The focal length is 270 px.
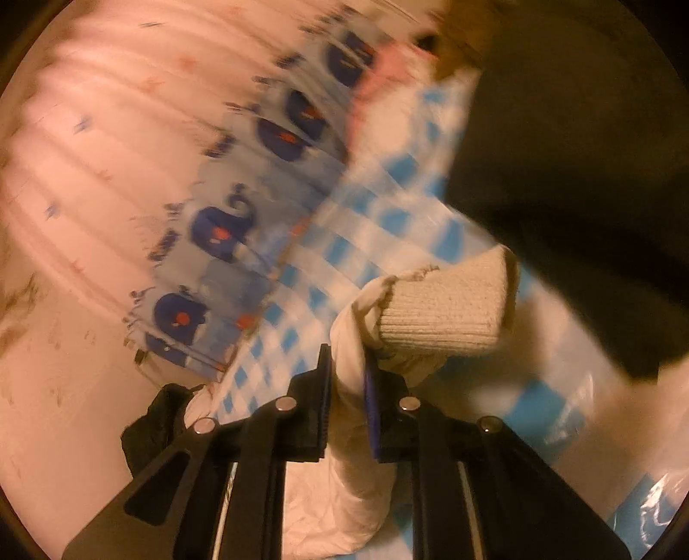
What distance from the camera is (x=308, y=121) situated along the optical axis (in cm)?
78.8

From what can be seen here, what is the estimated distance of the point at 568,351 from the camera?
0.107 metres

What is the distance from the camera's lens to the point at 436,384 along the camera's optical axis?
0.604ft

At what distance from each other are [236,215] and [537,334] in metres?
0.879

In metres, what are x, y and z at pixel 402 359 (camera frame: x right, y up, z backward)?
(0.027, -0.034, -0.121)

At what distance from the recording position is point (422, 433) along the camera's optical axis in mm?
64

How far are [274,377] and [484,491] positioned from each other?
1.602ft

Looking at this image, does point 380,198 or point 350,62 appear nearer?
point 380,198

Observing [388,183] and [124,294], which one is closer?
[388,183]

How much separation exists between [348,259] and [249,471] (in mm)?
393

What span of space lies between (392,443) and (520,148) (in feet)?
0.599

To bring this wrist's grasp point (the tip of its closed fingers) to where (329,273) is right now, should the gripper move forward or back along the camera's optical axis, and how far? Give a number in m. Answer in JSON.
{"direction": "forward", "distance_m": 0.335}

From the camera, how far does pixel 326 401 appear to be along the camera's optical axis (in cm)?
8.5

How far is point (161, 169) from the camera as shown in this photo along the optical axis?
0.748m

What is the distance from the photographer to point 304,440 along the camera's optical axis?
68 millimetres

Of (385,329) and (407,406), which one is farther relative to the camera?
(385,329)

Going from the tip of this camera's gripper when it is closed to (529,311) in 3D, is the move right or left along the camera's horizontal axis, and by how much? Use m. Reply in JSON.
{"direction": "right", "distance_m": 0.118}

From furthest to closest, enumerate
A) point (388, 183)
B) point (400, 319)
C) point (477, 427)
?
point (388, 183)
point (400, 319)
point (477, 427)

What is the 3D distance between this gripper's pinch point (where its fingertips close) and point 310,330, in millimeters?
320

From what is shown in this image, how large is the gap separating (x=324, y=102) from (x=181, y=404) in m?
1.293

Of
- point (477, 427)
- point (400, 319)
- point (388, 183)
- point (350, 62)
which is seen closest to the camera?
point (477, 427)

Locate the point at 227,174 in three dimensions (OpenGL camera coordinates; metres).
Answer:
(-0.401, 0.384, -0.774)

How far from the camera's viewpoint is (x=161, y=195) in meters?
0.769

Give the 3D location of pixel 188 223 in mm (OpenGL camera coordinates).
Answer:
(-558, 231, -803)

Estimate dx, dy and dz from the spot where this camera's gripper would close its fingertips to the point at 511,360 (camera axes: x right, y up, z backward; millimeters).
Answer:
(104, -9, -11)

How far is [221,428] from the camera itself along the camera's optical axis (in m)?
0.068

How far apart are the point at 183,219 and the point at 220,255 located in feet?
0.663
